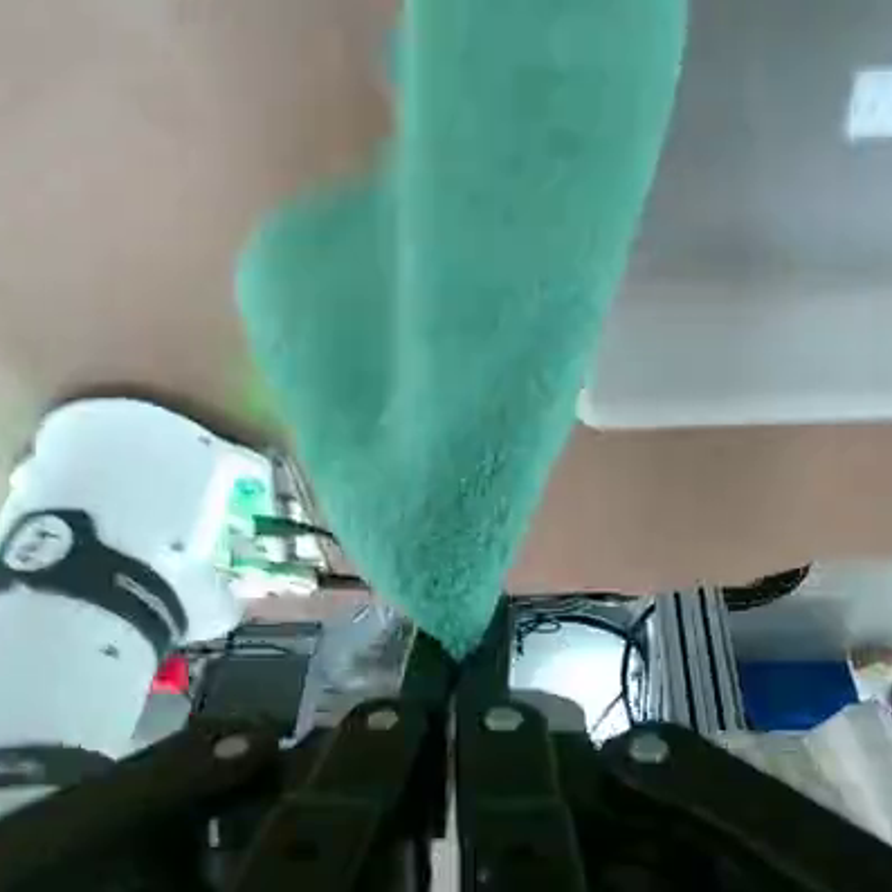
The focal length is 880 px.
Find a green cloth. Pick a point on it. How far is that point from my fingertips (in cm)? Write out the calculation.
Where the fingertips would meet: pixel (470, 648), depth ≈ 15.6 cm
Green cloth: pixel (425, 302), depth ≈ 17.9 cm
Ahead = object depth - fingertip depth = 17.9 - 15.6 = 2.3 cm
Right of the fingertips ≈ -1.0 cm
Down from the fingertips ≈ -6.4 cm
Total distance = √(ahead² + right² + down²) = √(2.3² + (-1.0)² + (-6.4)²) = 6.9 cm
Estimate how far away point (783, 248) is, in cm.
48.7
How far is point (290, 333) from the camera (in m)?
0.177
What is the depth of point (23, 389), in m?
0.584
